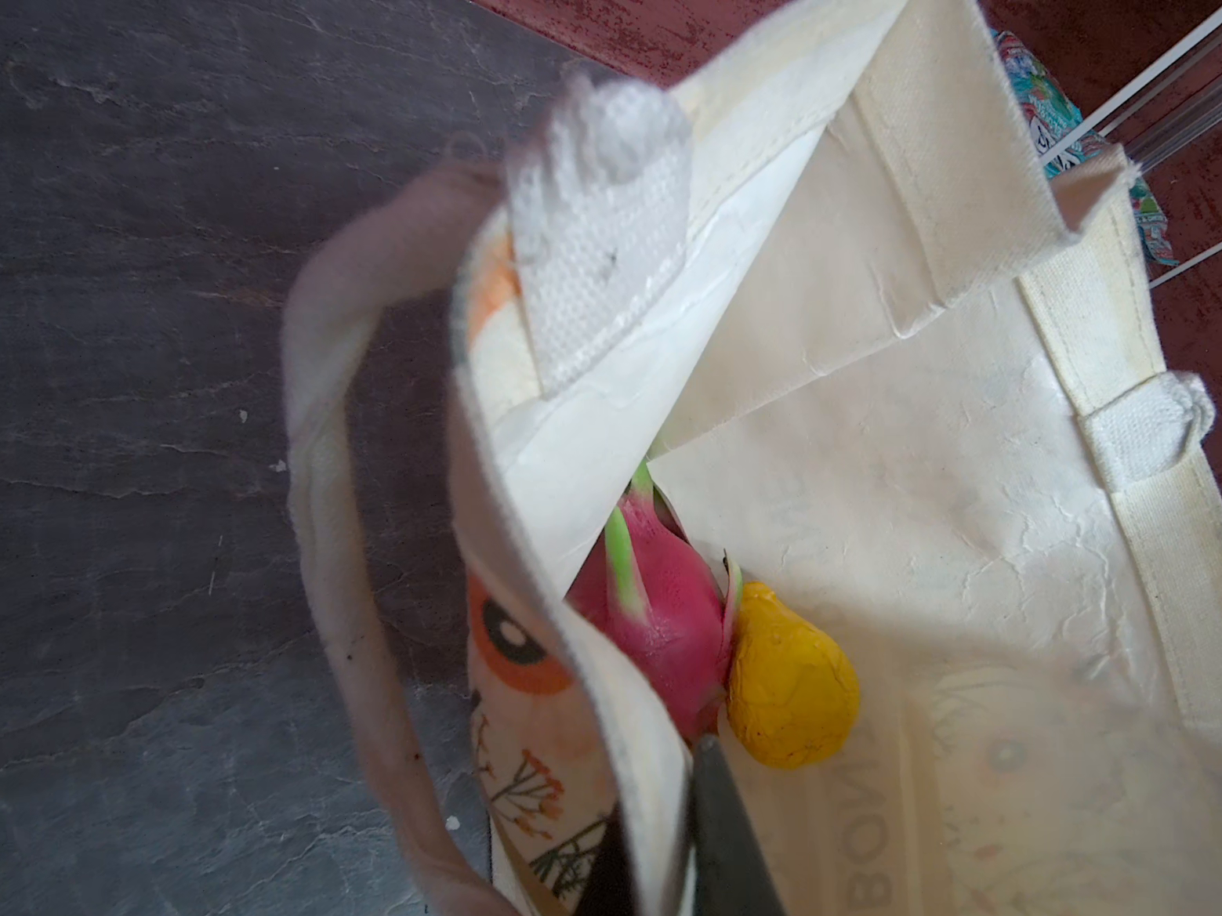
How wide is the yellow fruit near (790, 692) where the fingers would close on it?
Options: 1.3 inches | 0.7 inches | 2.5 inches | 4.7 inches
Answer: 2.5 inches
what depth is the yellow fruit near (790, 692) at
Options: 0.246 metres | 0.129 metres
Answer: 0.246 metres
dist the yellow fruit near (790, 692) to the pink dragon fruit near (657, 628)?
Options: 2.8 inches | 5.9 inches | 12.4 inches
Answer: 2.8 inches
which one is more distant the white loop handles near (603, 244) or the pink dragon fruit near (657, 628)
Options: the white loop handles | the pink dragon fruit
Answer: the pink dragon fruit
